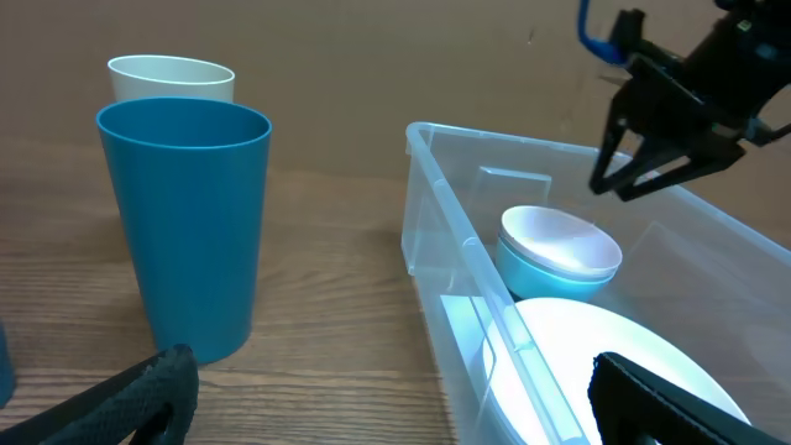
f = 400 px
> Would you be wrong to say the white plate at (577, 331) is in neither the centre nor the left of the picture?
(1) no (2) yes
(1) no
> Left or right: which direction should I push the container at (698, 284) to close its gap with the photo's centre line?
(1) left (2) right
(1) left
